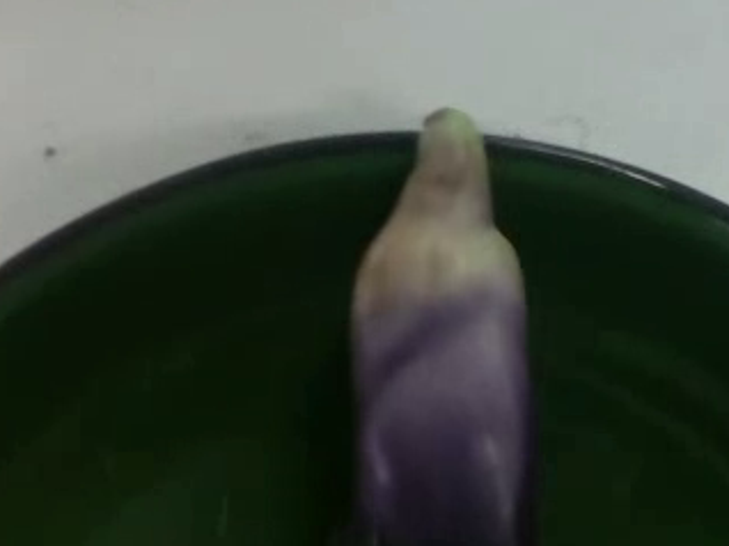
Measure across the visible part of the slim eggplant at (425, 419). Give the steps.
True size ≈ 2.5 cm
Endpoints: (361, 423), (528, 414)
Size in the image = √((528 − 361)² + (423 − 414)²) = 167 px
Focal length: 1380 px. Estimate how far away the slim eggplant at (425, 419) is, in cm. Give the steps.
Distance = focal length × true size ÷ size in the image = 1380 × 2.5 ÷ 167 = 20.7 cm
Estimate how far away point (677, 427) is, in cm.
23.9
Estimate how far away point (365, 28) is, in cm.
27.1
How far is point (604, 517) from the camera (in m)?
0.237
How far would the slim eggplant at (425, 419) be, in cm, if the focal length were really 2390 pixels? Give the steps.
Distance = focal length × true size ÷ size in the image = 2390 × 2.5 ÷ 167 = 35.8 cm
